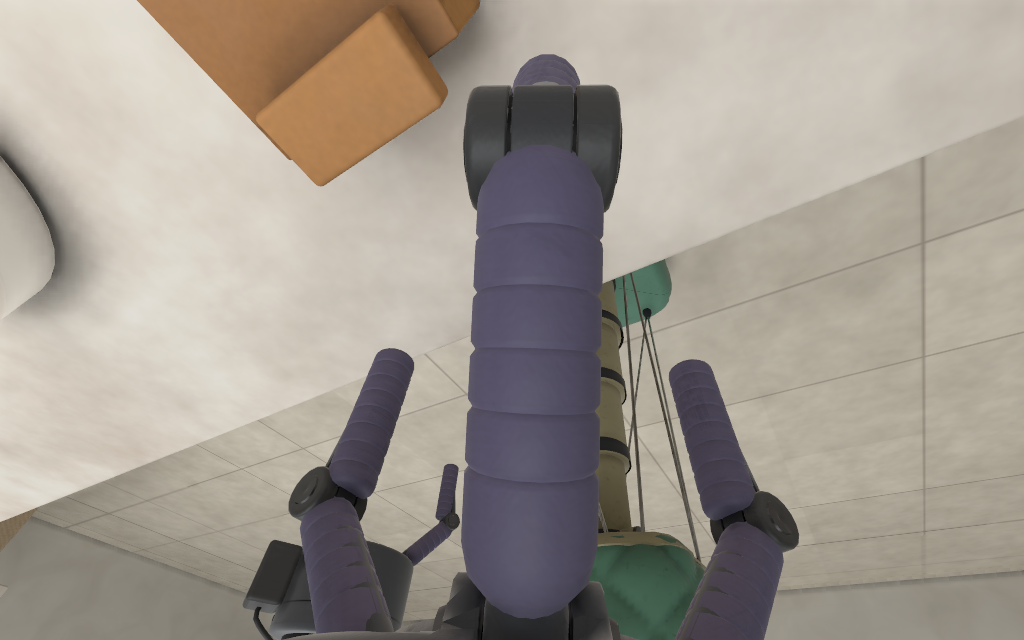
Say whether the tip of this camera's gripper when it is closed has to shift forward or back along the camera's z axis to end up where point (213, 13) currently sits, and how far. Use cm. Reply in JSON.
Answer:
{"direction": "forward", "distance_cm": 10.3}

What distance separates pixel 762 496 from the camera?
0.11 metres

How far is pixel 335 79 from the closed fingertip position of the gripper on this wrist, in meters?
0.18

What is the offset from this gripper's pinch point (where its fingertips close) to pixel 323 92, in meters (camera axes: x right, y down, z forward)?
(-0.109, -0.115, 0.103)

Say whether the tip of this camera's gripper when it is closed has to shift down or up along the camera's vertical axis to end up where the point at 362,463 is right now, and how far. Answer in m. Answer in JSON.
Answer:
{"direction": "down", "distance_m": 0.046}

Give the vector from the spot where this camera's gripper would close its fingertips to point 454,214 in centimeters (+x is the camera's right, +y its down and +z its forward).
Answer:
(-6.4, -9.5, 29.1)

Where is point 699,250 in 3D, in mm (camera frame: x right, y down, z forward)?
(633, -235, 1491)

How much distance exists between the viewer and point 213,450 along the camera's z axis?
8.922 feet

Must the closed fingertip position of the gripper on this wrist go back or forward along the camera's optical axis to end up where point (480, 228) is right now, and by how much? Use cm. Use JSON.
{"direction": "back", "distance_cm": 8.6}

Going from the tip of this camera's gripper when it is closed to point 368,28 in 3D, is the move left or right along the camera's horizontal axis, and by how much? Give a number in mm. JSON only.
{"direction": "left", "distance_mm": 78}

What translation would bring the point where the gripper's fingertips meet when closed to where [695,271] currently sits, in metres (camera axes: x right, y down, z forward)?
(0.635, -0.164, 1.418)

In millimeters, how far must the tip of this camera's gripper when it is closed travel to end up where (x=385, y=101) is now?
170

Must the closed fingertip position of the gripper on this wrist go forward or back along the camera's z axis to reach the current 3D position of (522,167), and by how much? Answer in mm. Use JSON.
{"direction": "back", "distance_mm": 89}

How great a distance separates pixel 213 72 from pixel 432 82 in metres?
0.13

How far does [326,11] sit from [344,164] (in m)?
0.08

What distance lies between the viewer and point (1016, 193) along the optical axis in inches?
50.46

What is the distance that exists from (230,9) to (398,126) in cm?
10.4

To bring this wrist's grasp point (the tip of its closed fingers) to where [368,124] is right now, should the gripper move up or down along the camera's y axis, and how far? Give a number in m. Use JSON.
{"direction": "up", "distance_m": 0.102}

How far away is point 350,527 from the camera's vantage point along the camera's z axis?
108 millimetres

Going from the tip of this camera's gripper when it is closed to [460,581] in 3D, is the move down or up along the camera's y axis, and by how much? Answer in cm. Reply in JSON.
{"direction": "down", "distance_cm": 3.3}
